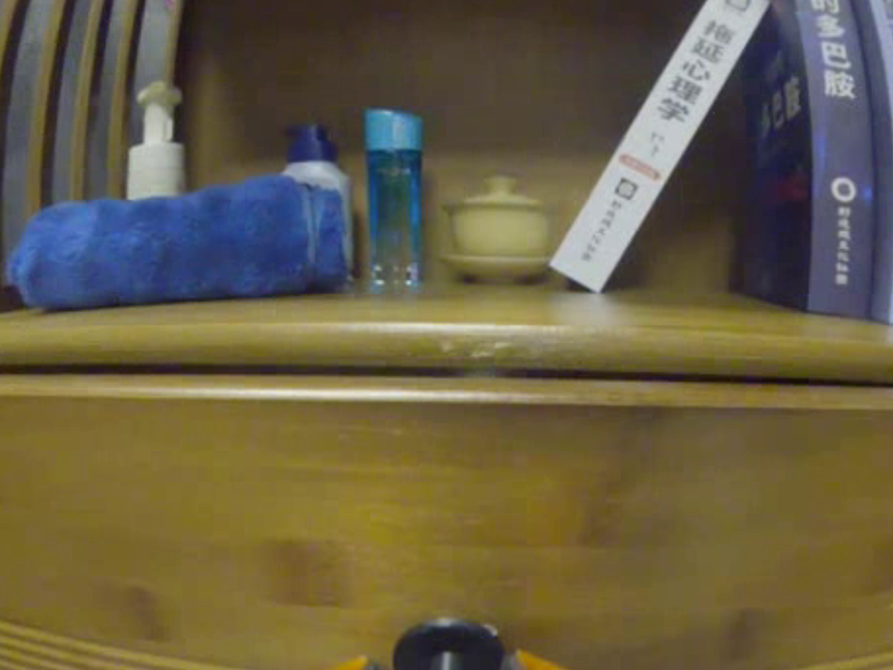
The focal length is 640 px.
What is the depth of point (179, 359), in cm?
15.9
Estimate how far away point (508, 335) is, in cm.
15.7
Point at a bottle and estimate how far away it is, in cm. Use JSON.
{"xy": [394, 132], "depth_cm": 38.2}
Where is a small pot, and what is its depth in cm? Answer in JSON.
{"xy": [498, 220], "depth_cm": 38.3}
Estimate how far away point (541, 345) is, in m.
0.156
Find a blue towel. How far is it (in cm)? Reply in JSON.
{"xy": [237, 239], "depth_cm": 27.4}
